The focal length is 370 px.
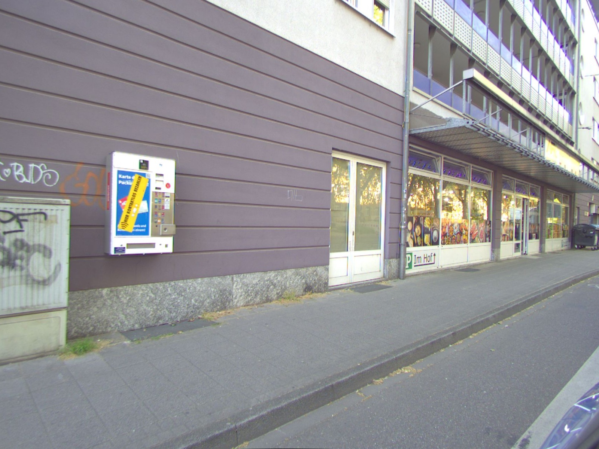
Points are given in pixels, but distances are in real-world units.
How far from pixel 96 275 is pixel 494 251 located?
12480 mm

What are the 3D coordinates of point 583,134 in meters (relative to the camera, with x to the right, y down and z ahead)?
(17.16, -5.25, 23.00)

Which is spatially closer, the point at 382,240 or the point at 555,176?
the point at 382,240

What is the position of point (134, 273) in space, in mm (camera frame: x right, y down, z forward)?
(-1860, 532, 4126)

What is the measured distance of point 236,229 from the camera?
16.9 feet

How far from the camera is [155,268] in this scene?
432 centimetres

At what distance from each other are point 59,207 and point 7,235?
45 centimetres

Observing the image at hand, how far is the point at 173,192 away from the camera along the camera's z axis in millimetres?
4169

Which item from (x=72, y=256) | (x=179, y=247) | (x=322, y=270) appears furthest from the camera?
(x=322, y=270)

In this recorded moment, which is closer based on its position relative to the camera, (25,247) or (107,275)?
(25,247)

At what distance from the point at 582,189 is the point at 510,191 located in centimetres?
1129

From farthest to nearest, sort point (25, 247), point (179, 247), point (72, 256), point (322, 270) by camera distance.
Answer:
point (322, 270) → point (179, 247) → point (72, 256) → point (25, 247)

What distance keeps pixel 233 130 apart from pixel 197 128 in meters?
0.56

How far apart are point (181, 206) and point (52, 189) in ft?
4.56

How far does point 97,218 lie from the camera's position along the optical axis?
3.85 meters

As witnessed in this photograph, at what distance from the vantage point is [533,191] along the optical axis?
52.5 ft

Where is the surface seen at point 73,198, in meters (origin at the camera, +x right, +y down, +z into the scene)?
(-2.29, -0.25, 3.69)

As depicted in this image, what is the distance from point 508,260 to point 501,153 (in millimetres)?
3932

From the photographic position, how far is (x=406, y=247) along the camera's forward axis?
8.20 meters

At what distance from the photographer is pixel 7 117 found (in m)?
3.28

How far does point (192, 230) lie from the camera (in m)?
4.67

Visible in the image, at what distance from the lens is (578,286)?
9331 mm

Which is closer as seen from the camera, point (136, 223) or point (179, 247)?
point (136, 223)
